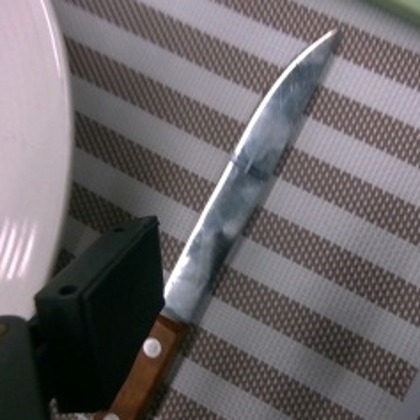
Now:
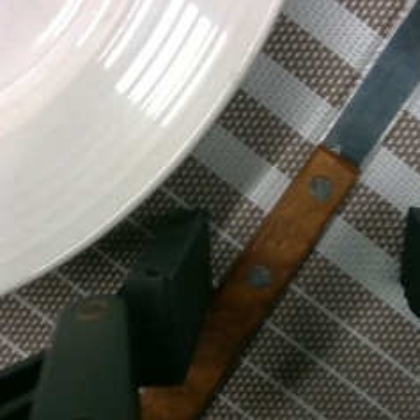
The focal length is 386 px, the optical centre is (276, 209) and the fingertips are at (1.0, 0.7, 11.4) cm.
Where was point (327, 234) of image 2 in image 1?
[180, 374]
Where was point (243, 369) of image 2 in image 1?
out of view
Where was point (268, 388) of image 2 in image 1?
out of view
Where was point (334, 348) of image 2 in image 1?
out of view
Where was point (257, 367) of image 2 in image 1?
out of view
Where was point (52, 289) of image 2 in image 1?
out of view
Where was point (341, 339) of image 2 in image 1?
out of view
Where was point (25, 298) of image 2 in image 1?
out of view
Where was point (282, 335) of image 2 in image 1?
out of view
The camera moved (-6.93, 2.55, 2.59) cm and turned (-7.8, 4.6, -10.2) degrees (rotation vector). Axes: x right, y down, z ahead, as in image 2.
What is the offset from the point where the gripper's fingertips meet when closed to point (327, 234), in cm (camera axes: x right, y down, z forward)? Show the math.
In image 1: (180, 374)
Lens distortion: small
With the camera's turn undone = (180, 374) rotated by (7.8, -4.6, 10.2) degrees = (129, 297)
Shift in x = 129 - 327 = -198 px
Pixels from centre = 129 - 276 = -147 px
Depth = (focal length × move right - pixels from centre × move ahead) / shift = (386 × (-6.93) - (-147) × 2.59) / (-198) = (-2674.98 - (-380.73)) / (-198) = -2294.25 / (-198) = 11.6 cm
Right of the camera = (x - centre x) × depth / focal length = (327 - 276) × 11.6 / 386 = 1.5 cm
Down from the camera = (y - centre y) × depth / focal length = (234 - 209) × 11.6 / 386 = 0.8 cm
Offset = (right, down, depth) - fingertips = (1.5, 0.8, 11.6) - (1.0, 0.7, 11.4) = (0.5, 0.1, 0.2) cm
Would closing now pinch that exact spot? yes
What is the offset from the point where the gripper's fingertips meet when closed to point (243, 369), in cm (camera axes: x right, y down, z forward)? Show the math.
In image 1: out of view, so can't triangulate
Depth ≈ 12.0 cm
Right of the camera = (x - centre x) × depth / focal length = (243 - 276) × 12.0 / 386 = -1.0 cm
Down from the camera = (y - centre y) × depth / focal length = (369 - 209) × 12.0 / 386 = 5.0 cm
Offset = (right, down, depth) - fingertips = (-1.0, 5.0, 12.0) - (1.0, 0.7, 11.4) = (-2.0, 4.3, 0.6) cm
Would closing now pinch that exact spot? no
